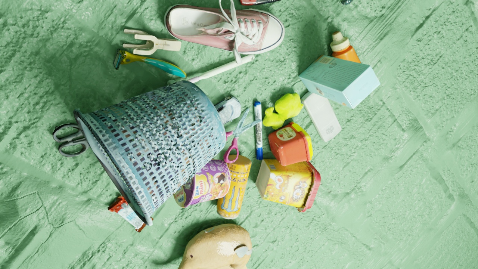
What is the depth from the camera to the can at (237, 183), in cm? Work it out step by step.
Opposite edges: (242, 155), (225, 218)
Physical size parallel to the image plane ≈ 15.3 cm
Size in pixels = √((242 − 225)² + (218 − 155)²) = 65 px
Focal length ≈ 340 px
Depth = focal length × physical size / size in pixels = 340 × 15.3 / 65 = 80.0 cm
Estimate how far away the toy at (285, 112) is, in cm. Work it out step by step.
Opposite edges: (263, 125), (300, 97)
Physical size parallel to the image plane ≈ 10.5 cm
Size in pixels = √((300 − 263)² + (125 − 97)²) = 46 px
Depth = focal length × physical size / size in pixels = 340 × 10.5 / 46 = 77.6 cm
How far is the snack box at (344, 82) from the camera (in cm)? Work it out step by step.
Opposite edges: (308, 66), (372, 91)
Physical size parallel to the image plane ≈ 14.5 cm
Size in pixels = √((372 − 308)² + (91 − 66)²) = 69 px
Depth = focal length × physical size / size in pixels = 340 × 14.5 / 69 = 71.4 cm
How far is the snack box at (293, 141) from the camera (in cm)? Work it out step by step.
Opposite edges: (290, 122), (298, 162)
Physical size parallel to the image plane ≈ 9.6 cm
Size in pixels = √((298 − 290)² + (162 − 122)²) = 41 px
Depth = focal length × physical size / size in pixels = 340 × 9.6 / 41 = 79.6 cm
